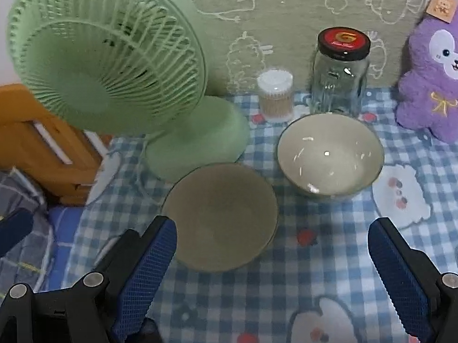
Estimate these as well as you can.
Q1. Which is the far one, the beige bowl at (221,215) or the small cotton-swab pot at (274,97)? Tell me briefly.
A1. Probably the small cotton-swab pot.

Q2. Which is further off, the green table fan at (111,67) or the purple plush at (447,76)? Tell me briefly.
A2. Probably the purple plush.

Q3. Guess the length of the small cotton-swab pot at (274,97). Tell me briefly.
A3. Maybe 81 mm.

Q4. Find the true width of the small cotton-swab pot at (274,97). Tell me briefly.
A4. Something like 52 mm.

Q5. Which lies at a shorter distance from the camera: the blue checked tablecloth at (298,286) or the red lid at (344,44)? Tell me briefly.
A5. The blue checked tablecloth.

